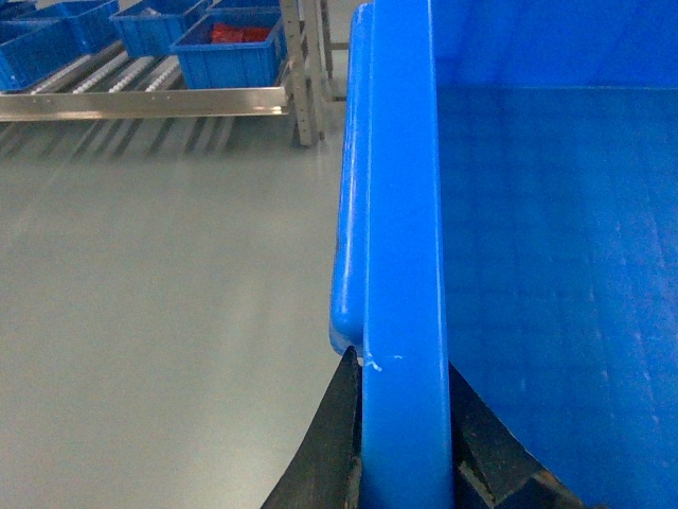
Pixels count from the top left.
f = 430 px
Report the point-to-point distance between point x=614, y=343 and point x=647, y=380. Use centimeters. Answer in a sentence. Measured in 3D, the distance from point x=614, y=343 to point x=647, y=380 is 2.4 centimetres.
Is point x=233, y=53 less than 300 centimetres away from where the picture was taken? True or false? True
How far is point x=647, y=380 from where the picture was taken in centimeters? Answer in a sentence. Point x=647, y=380 lies at roughly 22.7 centimetres from the camera.
I need to know: is point x=298, y=25 nearer the camera than point x=614, y=343 is? True or false? False
For point x=636, y=24 and point x=629, y=454, whose distance to the camera is larger? Answer in a sentence. Out of point x=636, y=24 and point x=629, y=454, the one further from the camera is point x=636, y=24.
In this picture, how far from the camera is point x=598, y=267 in centimeters? Answer in a sentence. Relative to the camera, point x=598, y=267 sits at a depth of 25.0 centimetres.
